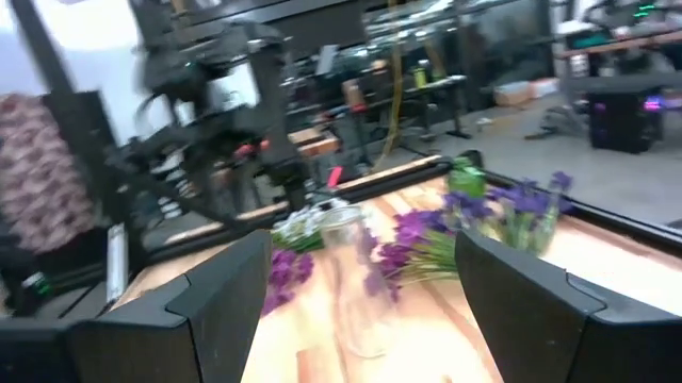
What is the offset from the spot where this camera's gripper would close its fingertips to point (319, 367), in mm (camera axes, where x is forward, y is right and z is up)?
(232, -29, -160)

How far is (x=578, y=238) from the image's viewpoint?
42.2 cm

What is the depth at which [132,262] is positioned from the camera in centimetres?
71.8

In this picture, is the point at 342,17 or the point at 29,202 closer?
the point at 29,202

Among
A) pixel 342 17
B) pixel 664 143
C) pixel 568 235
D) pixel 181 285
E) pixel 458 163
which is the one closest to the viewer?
pixel 181 285

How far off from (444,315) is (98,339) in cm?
37.3

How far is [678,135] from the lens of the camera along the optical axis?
2.698 metres

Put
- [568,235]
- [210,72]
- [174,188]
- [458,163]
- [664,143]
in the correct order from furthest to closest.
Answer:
[664,143], [174,188], [458,163], [210,72], [568,235]

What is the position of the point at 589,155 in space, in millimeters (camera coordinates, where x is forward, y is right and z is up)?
(2821, 2078, 262)

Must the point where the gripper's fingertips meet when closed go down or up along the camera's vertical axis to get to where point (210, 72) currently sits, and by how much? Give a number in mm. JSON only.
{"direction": "up", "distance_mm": 189}

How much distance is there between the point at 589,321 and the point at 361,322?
0.968 feet

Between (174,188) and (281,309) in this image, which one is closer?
(281,309)

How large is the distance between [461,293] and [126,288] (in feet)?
2.002

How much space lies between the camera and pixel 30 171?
3.066 m

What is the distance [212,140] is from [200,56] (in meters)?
0.131

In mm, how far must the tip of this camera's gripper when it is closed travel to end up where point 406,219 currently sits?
349

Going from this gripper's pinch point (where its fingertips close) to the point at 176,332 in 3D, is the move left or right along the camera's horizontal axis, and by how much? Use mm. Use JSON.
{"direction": "left", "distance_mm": 35}

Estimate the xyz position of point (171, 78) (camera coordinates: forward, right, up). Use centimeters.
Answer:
(44.2, -21.5, 14.1)

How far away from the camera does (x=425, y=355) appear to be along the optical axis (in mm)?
320

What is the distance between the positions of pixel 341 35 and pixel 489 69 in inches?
73.45

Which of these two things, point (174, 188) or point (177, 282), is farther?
point (174, 188)

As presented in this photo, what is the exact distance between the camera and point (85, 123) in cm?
65.7

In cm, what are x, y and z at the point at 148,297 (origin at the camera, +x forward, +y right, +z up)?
(6.3, -3.4, -2.0)

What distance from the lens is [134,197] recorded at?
731 mm

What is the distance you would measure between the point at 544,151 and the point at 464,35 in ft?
5.506

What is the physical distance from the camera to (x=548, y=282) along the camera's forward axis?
0.234 ft

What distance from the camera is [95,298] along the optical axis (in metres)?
0.659
